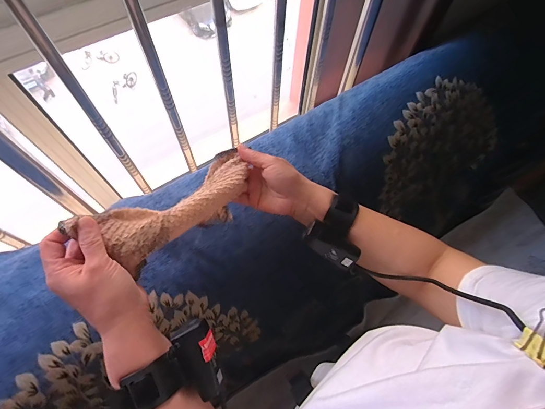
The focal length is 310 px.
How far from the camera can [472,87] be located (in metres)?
0.690

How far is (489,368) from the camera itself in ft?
0.671

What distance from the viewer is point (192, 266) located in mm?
489

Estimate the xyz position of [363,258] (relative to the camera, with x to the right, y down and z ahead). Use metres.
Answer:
(0.111, 0.066, 0.380)

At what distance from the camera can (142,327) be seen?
29.2 cm

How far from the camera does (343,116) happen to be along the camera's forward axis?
0.628 meters

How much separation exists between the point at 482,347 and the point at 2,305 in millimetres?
591

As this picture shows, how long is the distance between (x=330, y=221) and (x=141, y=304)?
0.230 m

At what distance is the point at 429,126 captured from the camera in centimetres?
65.3

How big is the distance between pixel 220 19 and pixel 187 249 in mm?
372

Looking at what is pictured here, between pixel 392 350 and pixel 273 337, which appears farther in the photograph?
pixel 273 337

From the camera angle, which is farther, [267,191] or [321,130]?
[321,130]

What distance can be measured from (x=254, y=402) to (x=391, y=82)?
84.2 centimetres

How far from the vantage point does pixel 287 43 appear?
1190 mm

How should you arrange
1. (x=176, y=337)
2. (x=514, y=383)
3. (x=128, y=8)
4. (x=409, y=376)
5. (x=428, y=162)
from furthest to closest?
(x=428, y=162) → (x=128, y=8) → (x=176, y=337) → (x=409, y=376) → (x=514, y=383)

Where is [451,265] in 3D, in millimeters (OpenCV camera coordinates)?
(207, 70, 358)

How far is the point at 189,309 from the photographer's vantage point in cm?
48.5

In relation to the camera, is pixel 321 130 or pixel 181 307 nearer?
pixel 181 307

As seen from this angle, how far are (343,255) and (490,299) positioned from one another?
14.6 cm

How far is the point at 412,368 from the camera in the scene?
0.275 meters

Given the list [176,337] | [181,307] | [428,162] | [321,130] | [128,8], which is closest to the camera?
[176,337]

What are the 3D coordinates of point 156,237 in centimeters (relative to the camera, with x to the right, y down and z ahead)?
(-12.4, 3.5, 33.1)

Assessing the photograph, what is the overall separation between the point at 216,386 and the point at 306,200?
22.6 cm
